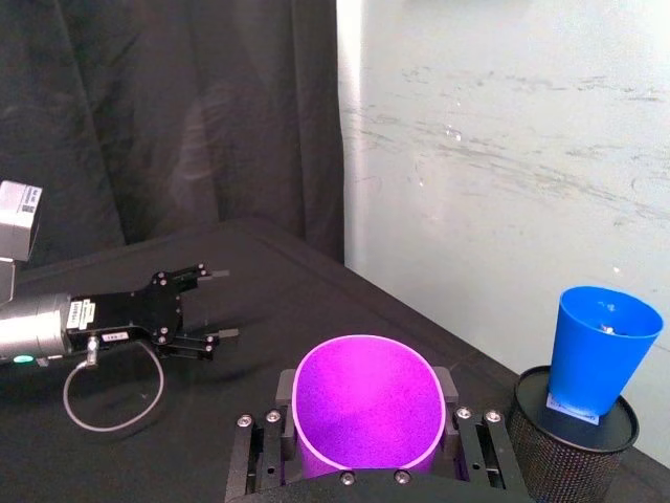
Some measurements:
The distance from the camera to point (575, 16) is 556 mm.
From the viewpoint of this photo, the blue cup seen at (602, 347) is 269 mm away.
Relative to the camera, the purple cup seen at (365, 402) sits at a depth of 168 mm.
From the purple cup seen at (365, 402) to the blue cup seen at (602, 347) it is 193 mm.
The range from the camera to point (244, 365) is 491 mm.
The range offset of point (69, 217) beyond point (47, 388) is 256 mm.
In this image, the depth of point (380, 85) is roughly 905 mm.
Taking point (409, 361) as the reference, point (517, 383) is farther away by 173 mm.
